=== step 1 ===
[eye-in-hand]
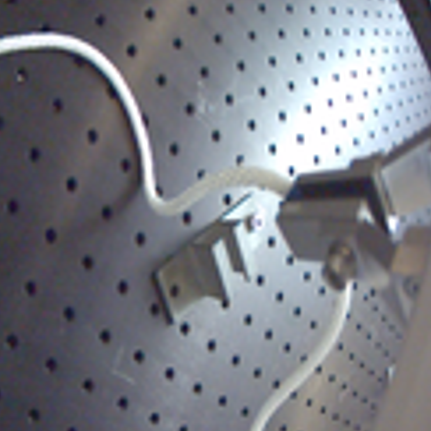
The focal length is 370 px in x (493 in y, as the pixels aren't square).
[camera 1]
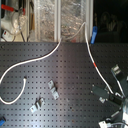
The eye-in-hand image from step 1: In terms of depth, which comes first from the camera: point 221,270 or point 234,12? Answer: point 221,270
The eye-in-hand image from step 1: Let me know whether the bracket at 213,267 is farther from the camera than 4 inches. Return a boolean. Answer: true
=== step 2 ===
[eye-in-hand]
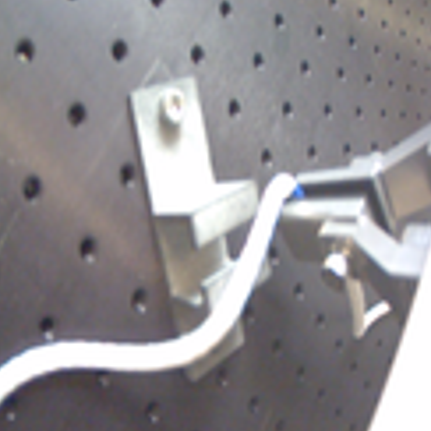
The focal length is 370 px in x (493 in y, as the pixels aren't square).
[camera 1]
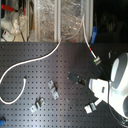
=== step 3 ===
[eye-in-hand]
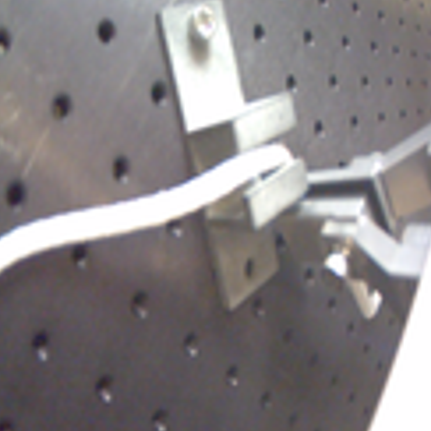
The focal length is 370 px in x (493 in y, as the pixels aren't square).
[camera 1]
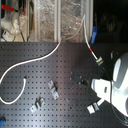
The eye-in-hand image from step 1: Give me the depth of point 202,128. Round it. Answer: 10 inches
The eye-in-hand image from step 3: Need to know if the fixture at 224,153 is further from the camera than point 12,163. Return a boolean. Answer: true
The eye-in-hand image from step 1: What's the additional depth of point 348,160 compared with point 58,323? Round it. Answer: 6 inches
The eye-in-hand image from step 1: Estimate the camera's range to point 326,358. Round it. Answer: 13 inches
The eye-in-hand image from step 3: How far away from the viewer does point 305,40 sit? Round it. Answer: 7 inches
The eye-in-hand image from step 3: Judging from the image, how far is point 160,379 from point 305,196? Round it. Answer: 3 inches
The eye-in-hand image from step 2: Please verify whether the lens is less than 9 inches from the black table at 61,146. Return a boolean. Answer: true
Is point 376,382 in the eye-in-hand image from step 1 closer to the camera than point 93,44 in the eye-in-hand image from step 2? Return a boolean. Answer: false
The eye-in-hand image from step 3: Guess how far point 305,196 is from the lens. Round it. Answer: 5 inches
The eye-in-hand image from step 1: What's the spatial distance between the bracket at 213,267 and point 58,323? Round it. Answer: 4 inches
